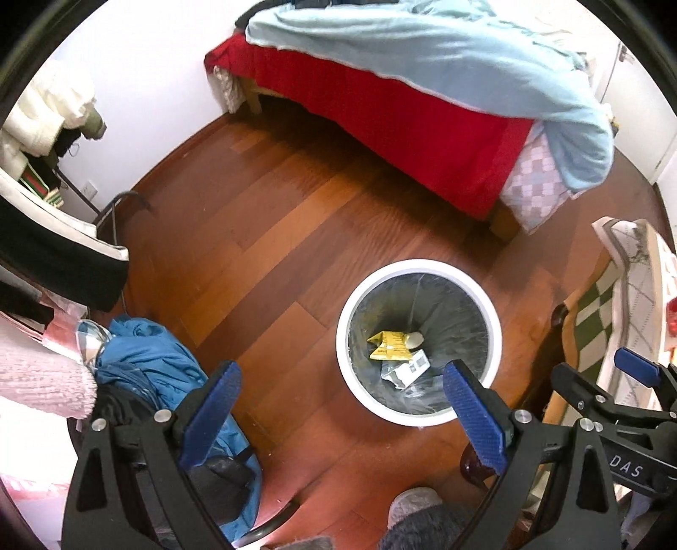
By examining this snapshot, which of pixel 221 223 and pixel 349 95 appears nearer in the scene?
pixel 349 95

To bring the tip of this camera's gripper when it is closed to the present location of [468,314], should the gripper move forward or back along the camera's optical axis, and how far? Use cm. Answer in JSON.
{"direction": "forward", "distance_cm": 26.3}

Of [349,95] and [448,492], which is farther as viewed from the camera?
[349,95]

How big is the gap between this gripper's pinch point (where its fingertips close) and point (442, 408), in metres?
0.278

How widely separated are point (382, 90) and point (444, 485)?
0.994 metres

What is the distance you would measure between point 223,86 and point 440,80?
112.7 cm

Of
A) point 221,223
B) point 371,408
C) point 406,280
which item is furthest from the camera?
point 221,223

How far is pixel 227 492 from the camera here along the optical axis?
0.306 m

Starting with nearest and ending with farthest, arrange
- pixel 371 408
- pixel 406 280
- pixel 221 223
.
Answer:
1. pixel 371 408
2. pixel 406 280
3. pixel 221 223

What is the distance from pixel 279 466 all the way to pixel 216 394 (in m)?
0.587

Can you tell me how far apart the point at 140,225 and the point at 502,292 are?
1427 mm

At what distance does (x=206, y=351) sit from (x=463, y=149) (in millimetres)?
845

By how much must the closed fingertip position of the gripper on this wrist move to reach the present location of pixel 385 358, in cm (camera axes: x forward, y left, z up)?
(36.0, -8.6, -10.4)

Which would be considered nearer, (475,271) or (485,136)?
(485,136)

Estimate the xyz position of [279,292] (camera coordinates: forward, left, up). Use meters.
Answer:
(0.694, 0.171, -0.012)

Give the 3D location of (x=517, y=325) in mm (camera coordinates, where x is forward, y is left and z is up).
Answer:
(588, -480, -105)

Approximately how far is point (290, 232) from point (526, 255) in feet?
2.472

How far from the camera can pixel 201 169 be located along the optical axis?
3.216ft

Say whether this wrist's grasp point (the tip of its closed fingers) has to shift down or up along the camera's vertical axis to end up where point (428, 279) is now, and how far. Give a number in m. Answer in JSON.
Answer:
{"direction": "up", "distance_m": 0.048}

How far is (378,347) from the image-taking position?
54.3cm

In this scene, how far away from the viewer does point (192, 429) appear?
6.4cm

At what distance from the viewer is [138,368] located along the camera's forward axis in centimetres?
38.9

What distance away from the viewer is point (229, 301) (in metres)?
0.697

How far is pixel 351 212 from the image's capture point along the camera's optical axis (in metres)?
0.780

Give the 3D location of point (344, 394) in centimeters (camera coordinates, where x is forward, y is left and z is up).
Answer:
(57.2, -0.6, -25.0)

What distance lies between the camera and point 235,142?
1.029m

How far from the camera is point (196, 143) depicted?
107.8 cm
